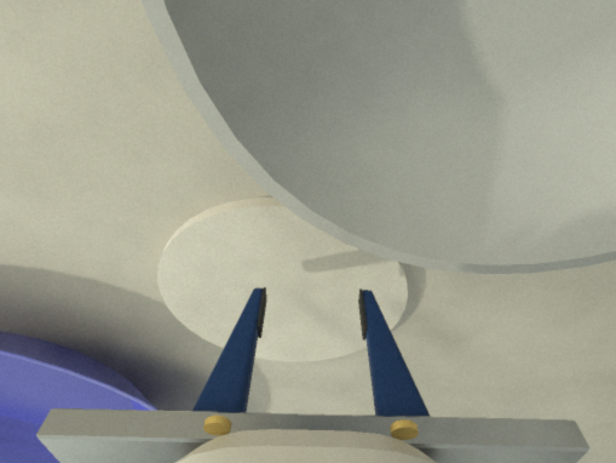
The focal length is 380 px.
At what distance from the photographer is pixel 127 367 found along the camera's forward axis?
0.186 metres

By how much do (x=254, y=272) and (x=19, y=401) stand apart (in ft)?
0.613

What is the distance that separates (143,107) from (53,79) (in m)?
0.020

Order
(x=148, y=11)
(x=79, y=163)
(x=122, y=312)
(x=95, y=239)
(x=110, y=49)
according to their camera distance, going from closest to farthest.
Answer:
(x=148, y=11) → (x=110, y=49) → (x=79, y=163) → (x=95, y=239) → (x=122, y=312)

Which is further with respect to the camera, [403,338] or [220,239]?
[403,338]

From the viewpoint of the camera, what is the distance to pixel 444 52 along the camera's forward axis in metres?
0.076

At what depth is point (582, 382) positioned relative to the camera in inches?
6.85

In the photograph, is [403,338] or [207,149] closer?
[207,149]

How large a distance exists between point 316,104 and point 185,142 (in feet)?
0.134

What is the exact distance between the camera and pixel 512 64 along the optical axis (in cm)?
7.7

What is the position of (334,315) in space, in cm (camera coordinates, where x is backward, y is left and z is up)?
(-14.0, -1.0, -3.1)

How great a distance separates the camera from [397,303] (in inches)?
5.24

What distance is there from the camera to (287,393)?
197mm

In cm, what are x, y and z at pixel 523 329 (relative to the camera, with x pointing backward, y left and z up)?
(-14.7, -8.4, -3.8)

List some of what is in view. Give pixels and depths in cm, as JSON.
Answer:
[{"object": "coaster", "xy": [291, 272], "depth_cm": 12.4}, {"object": "plate", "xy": [50, 390], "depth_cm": 19.9}]

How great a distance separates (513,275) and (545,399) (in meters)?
0.104

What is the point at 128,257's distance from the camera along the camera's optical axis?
12.9 cm

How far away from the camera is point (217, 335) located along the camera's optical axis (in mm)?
153
